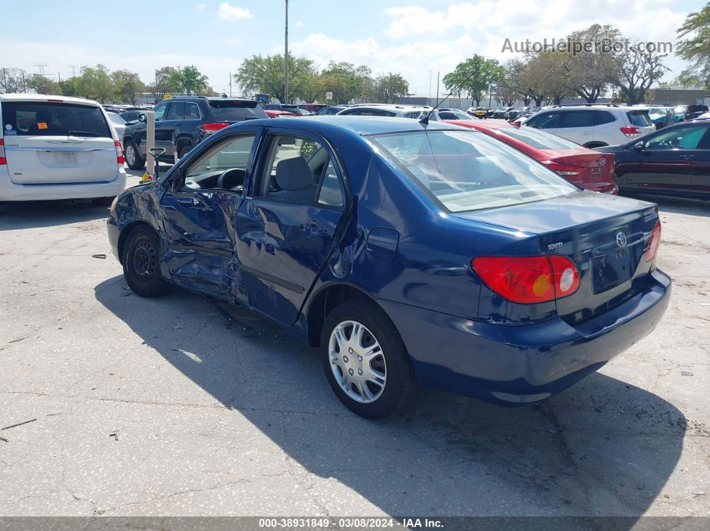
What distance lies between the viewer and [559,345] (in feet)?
9.27

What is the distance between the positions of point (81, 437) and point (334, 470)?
1411 mm

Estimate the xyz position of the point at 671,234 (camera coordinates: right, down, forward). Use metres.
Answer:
(4.39, -0.43, 8.55)

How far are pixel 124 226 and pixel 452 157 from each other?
3215 mm

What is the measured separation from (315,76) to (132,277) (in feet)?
237

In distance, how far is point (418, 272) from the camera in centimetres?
304

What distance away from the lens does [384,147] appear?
141 inches

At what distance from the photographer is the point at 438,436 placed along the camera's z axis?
3391mm

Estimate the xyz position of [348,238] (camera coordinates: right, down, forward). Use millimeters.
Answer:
(-35, -152, 3412)

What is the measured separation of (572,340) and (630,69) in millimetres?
59489

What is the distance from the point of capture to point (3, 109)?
8.56m

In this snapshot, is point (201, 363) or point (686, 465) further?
point (201, 363)

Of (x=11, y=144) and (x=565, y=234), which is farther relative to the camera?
(x=11, y=144)

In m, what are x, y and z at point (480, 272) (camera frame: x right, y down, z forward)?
(0.58, 0.03, 2.84)

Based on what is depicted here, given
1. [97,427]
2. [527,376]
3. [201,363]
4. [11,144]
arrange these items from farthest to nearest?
[11,144] > [201,363] > [97,427] > [527,376]

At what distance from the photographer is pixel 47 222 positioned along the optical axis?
29.6 feet

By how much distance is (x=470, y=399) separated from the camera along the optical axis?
150 inches

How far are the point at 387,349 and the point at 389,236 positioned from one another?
60 cm

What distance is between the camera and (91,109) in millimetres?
9477

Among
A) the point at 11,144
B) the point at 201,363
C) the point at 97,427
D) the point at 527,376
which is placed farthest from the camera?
the point at 11,144

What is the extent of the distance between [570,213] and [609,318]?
579mm

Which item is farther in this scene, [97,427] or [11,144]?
[11,144]

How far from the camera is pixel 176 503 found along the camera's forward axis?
2.80m
